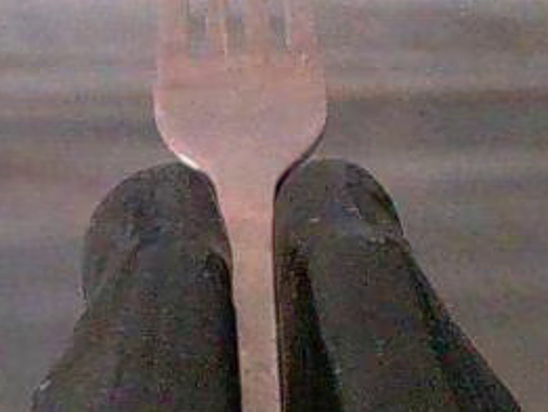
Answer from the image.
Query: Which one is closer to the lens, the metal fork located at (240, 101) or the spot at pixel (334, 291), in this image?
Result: The spot at pixel (334, 291)
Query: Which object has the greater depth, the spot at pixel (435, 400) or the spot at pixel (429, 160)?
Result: The spot at pixel (429, 160)
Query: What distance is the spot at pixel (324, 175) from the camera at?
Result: 10.4 cm
